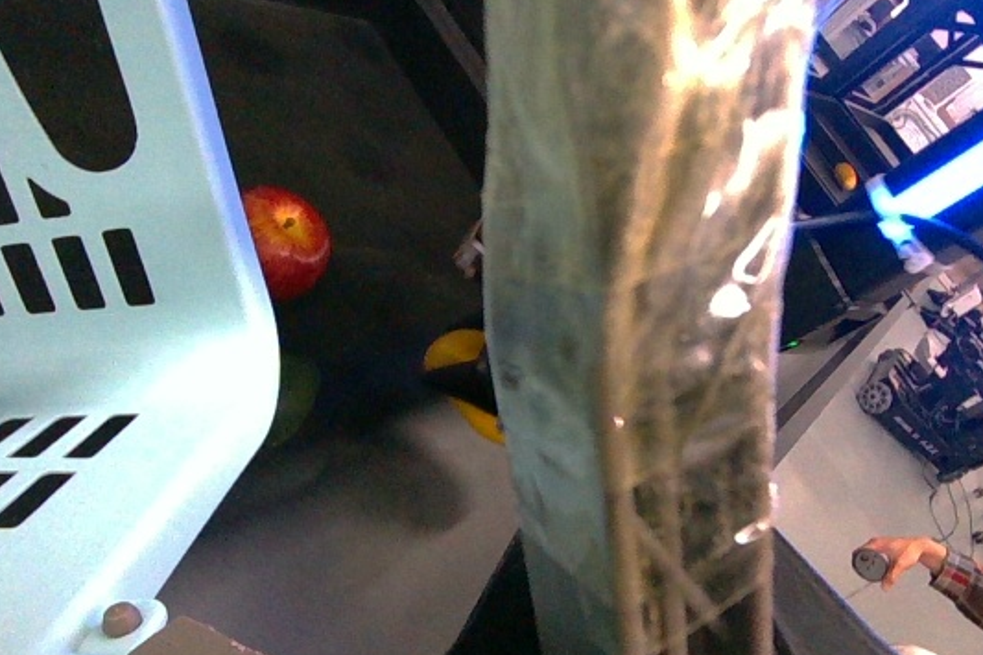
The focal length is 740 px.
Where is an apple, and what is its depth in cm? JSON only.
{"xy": [286, 238], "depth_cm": 49.9}
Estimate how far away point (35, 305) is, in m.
0.221
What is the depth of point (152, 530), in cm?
16.4
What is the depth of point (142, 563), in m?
0.158
